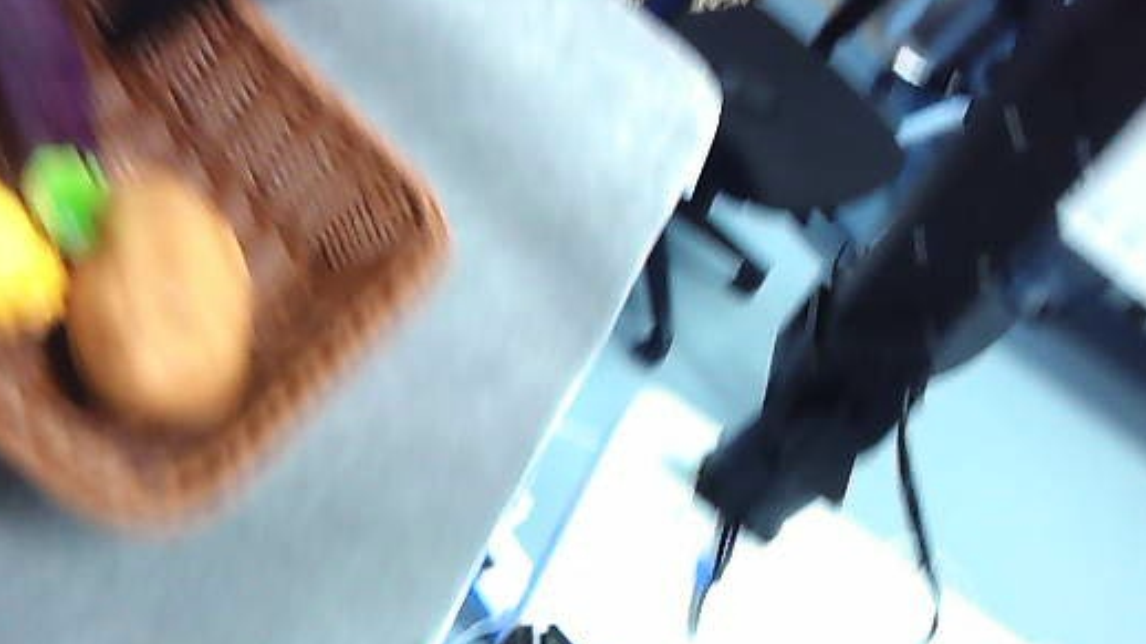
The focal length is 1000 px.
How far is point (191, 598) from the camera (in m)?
0.40
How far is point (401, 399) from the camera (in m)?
0.50
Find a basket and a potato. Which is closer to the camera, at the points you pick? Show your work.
Basket: at (213, 100), depth ≈ 44.8 cm
Potato: at (158, 299), depth ≈ 36.9 cm
Depths: 36.9 < 44.8
Closer to the camera: potato
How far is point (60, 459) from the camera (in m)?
0.32
